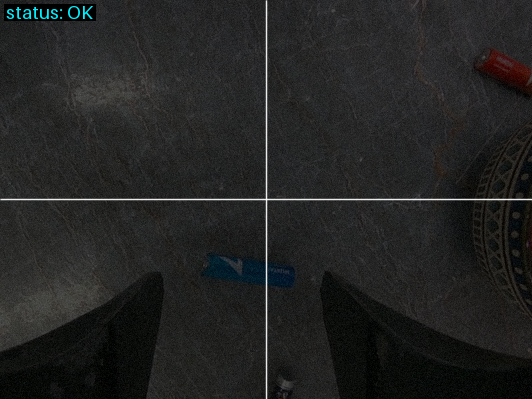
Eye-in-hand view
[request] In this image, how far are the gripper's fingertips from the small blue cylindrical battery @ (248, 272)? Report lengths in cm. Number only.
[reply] 2.0
